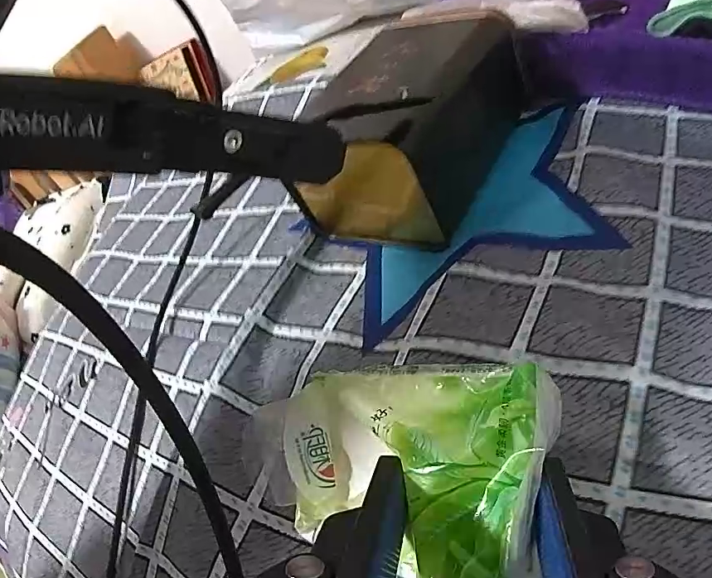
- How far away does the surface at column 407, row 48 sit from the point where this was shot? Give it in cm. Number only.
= 23.2
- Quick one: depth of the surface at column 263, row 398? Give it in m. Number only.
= 0.214
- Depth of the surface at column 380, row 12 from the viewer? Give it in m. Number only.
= 0.450
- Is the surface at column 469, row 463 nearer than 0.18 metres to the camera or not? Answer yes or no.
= yes
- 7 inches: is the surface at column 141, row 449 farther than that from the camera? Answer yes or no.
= yes
